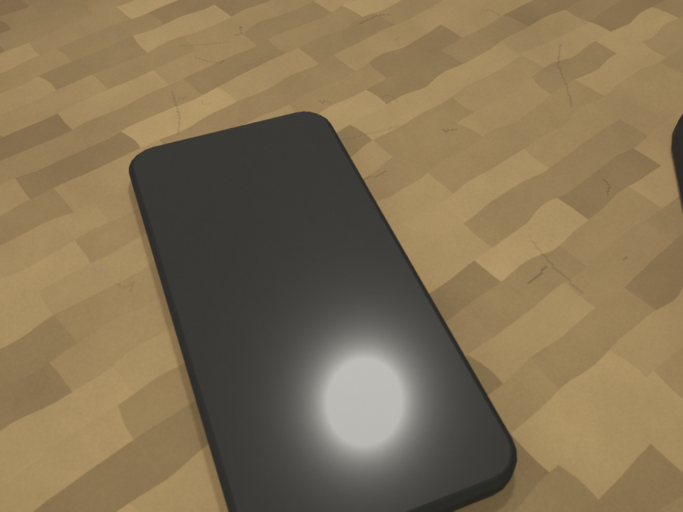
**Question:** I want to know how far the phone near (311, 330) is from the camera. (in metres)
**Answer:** 0.201 meters from the camera.

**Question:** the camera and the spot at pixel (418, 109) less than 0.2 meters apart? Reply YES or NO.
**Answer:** NO.

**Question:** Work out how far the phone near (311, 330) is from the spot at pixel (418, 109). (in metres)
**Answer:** ~0.111 meters

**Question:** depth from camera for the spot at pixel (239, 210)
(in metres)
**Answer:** Estimated at 0.229 meters.

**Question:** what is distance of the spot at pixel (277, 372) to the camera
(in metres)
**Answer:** Its depth is about 0.192 meters.

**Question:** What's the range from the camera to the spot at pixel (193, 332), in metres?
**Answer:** Estimated at 0.200 meters.

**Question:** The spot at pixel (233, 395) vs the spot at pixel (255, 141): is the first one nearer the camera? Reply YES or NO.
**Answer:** YES.

